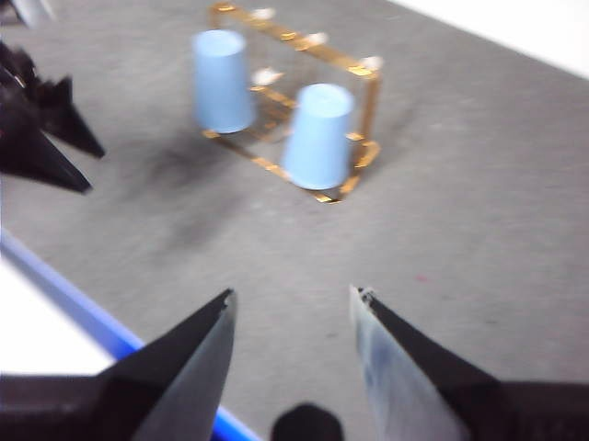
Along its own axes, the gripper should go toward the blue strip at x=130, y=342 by 184 millimetres to the left and 214 millimetres down.
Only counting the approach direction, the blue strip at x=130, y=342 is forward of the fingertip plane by 255 millimetres.
